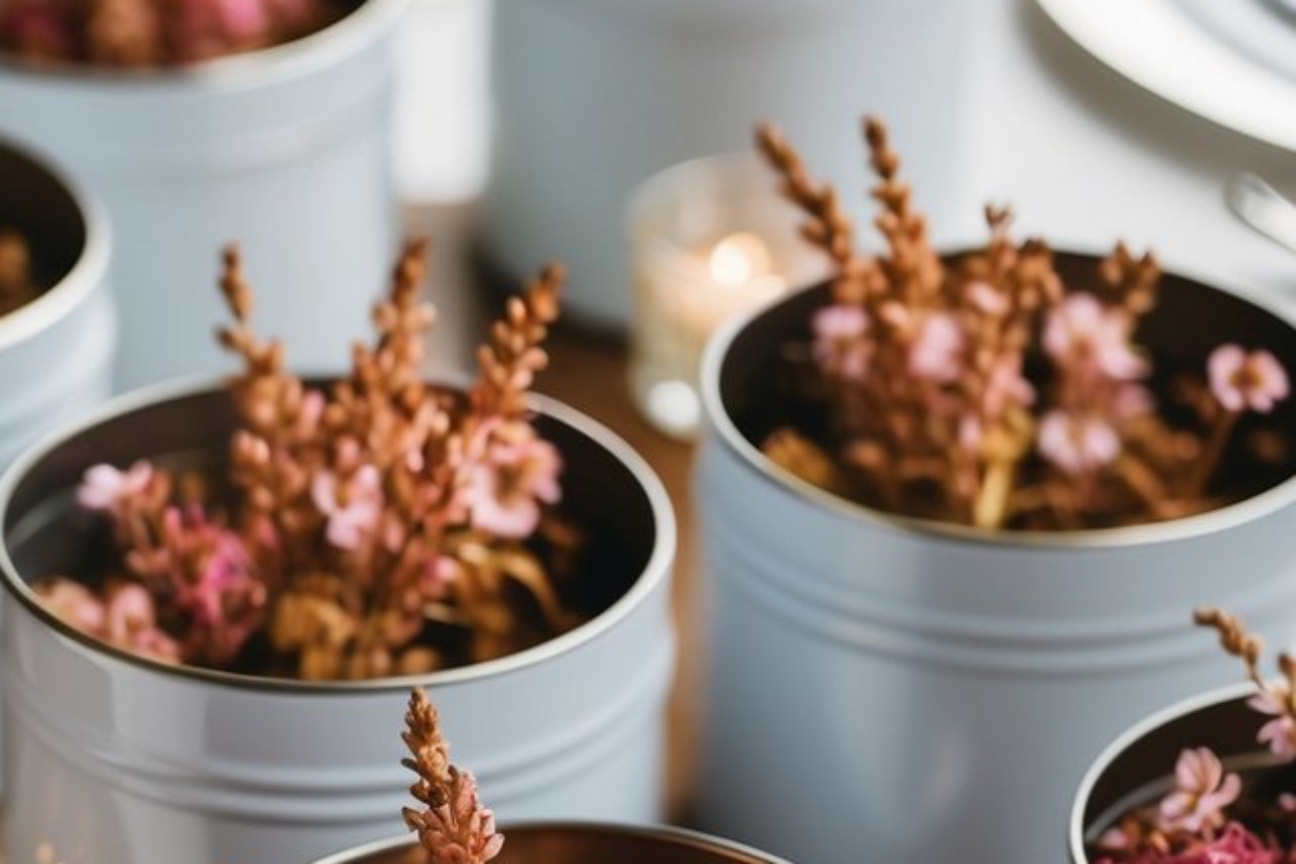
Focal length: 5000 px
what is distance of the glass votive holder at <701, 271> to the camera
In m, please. 1.120 m
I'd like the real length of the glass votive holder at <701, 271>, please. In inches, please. 2.6 in
